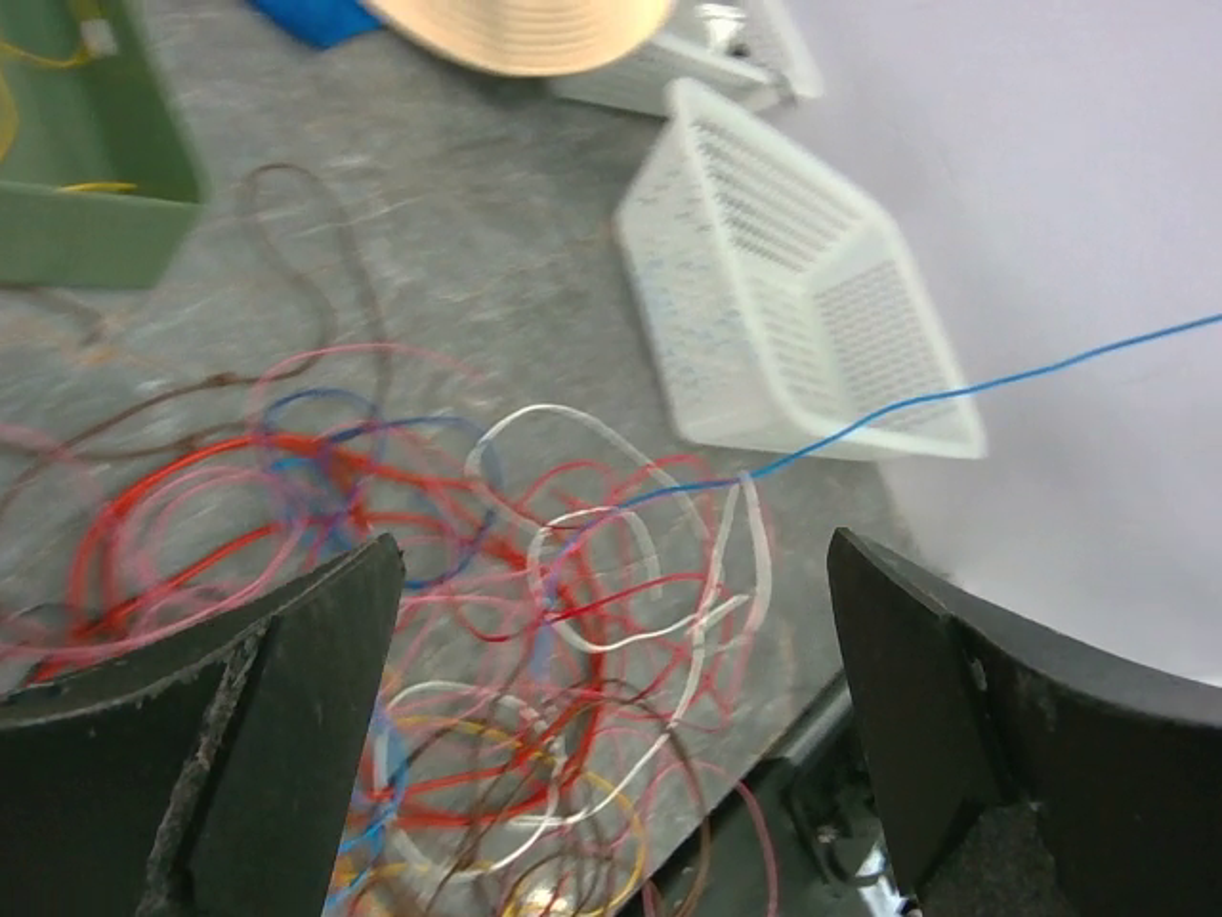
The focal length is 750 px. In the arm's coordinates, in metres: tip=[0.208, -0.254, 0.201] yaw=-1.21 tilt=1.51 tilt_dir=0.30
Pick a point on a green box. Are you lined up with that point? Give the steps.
Green box: pixel (96, 123)
Going straight down, the gripper lands at: (254, 736)
Error right in the picture ≈ -0.131 m
Error up in the picture ≈ 0.217 m
Picture right, in the arm's axes = (cos(yaw), sin(yaw)) = (cos(-1.21), sin(-1.21)) = (0.353, -0.936)
Picture up, in the arm's axes = (-sin(yaw), cos(yaw)) = (0.936, 0.353)
Move = error right × picture right + error up × picture up = -0.131 × (0.353, -0.936) + 0.217 × (0.936, 0.353) = (0.157, 0.199) m
Target = tip + move = (0.208, -0.254) + (0.157, 0.199) = (0.365, -0.055) m
Length of the move = √(0.157² + 0.199²) = 0.253 m
Lined up (within 0.02 m)? 0.253 ≥ 0.02, so no
